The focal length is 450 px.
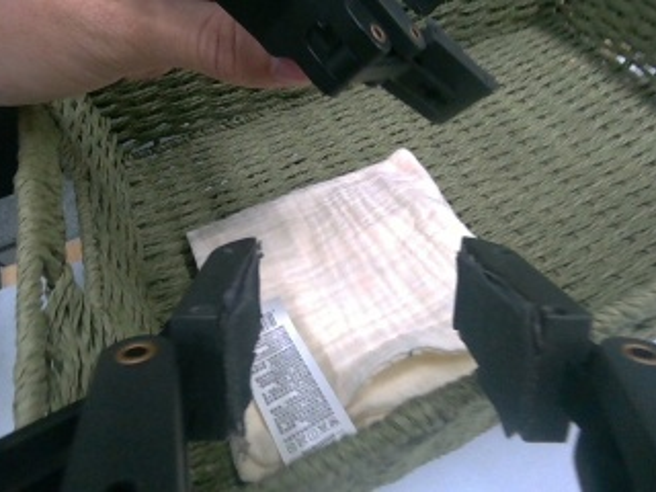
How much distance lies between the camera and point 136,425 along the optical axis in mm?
53

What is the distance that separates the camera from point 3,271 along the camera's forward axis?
0.28 meters

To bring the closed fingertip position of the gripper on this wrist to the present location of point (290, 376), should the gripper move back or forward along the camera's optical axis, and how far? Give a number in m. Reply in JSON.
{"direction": "forward", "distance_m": 0.083}

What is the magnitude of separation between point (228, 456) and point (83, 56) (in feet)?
0.56

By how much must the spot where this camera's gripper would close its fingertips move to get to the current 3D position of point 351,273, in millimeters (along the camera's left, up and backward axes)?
(-5, -8, -113)

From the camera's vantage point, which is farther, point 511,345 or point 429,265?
point 429,265

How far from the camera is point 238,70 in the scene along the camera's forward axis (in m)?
0.16

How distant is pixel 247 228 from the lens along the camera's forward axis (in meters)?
0.24

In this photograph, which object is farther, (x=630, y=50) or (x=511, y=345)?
(x=630, y=50)

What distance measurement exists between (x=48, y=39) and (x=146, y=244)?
132 millimetres

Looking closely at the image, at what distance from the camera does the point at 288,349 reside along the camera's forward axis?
203mm

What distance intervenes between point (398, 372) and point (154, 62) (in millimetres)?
154

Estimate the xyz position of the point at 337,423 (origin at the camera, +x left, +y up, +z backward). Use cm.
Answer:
(-0.4, -7.3, -18.3)

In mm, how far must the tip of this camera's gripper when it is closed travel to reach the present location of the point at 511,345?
44

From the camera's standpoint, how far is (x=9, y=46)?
0.16 meters

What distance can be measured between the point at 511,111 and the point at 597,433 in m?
0.30

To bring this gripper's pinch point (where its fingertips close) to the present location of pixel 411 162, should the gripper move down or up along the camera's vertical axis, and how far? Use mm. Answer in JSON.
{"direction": "up", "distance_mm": 56}

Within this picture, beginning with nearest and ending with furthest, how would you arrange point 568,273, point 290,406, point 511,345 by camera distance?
1. point 511,345
2. point 290,406
3. point 568,273

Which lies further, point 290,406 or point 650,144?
point 650,144

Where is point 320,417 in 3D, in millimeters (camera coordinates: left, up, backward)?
(3, -71, -185)

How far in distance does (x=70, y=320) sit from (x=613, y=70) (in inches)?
15.33

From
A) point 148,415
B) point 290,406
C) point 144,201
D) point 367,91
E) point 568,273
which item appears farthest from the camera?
point 367,91

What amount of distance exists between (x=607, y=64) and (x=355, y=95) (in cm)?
19.5

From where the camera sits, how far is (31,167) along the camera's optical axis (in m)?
0.15

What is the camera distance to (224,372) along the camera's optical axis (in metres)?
0.07

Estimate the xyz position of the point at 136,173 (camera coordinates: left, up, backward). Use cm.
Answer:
(13.1, 5.0, -30.1)

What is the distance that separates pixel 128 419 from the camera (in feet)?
0.18
